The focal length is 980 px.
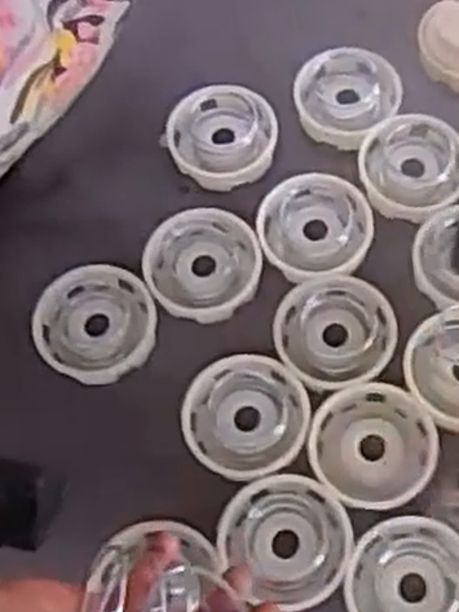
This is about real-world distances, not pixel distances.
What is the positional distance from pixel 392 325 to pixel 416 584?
130 millimetres

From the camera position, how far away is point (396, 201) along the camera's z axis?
541 millimetres

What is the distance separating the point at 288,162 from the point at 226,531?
0.706 ft

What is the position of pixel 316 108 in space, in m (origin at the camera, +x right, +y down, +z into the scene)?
(0.052, -0.118, 0.575)

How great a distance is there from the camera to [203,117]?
570 mm

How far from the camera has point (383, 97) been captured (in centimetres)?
56.8

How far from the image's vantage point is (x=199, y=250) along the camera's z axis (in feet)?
1.764

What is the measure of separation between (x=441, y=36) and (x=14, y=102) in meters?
0.306

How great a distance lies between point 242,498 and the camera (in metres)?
0.475

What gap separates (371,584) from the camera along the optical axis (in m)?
0.455

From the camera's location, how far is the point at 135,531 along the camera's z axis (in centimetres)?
48.1

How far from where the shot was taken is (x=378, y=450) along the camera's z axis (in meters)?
0.483

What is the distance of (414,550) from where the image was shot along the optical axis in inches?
18.01

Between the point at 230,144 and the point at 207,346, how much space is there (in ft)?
0.406

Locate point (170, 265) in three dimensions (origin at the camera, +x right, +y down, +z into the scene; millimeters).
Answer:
(-32, -22, 543)

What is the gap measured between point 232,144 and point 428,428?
201mm

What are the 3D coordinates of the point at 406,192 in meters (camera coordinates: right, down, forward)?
(0.100, -0.064, 0.543)
